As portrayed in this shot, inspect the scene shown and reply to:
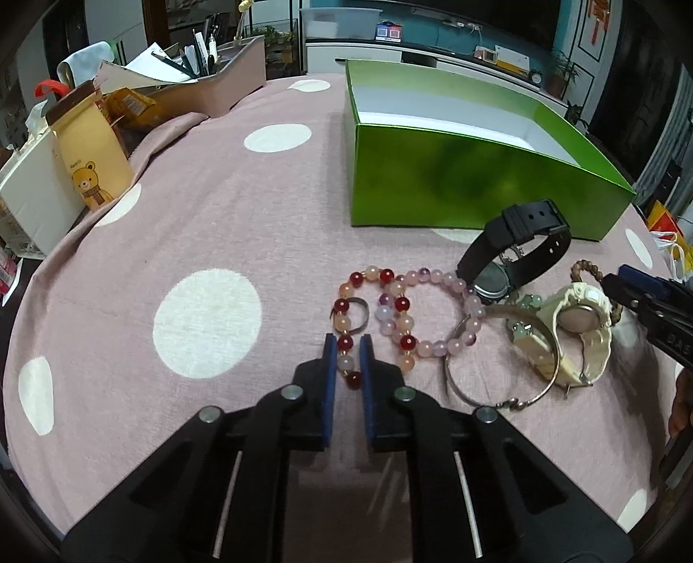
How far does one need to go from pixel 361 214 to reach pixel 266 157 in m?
0.126

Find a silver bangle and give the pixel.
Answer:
(497, 389)

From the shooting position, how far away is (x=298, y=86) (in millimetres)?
361

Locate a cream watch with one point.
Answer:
[575, 329]

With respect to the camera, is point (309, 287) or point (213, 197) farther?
point (213, 197)

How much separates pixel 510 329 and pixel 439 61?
1.858m

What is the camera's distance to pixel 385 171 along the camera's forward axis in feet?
0.455

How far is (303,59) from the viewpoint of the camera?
130.4cm

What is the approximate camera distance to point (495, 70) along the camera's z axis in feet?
3.922

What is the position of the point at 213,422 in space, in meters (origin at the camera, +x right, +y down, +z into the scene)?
(-0.039, 0.043, 0.062)

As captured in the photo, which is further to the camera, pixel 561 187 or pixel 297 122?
pixel 297 122

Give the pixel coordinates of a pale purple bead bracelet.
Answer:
[455, 311]

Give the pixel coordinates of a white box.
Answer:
(35, 199)

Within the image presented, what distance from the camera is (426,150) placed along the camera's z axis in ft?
0.414

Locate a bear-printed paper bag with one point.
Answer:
(91, 160)

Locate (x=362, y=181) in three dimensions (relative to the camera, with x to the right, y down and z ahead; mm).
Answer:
(9, -53, 144)

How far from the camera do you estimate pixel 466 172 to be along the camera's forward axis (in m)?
0.137

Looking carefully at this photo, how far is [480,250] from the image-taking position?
12.8 centimetres

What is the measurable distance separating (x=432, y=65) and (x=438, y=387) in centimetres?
194.5

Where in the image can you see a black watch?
[515, 246]

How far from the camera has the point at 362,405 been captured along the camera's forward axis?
11.4 cm

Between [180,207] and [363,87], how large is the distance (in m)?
0.238

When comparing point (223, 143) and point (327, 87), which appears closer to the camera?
point (223, 143)
